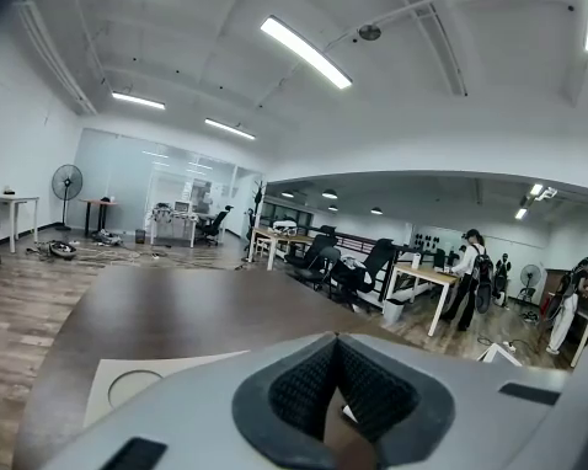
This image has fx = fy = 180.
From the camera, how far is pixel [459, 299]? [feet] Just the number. 6.8
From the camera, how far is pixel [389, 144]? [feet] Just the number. 8.3
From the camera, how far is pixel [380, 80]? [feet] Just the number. 7.4
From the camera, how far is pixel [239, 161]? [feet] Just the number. 16.9
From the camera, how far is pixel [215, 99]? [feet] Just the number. 12.3
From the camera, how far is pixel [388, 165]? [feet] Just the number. 8.3
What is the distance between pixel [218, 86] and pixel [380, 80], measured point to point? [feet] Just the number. 11.2
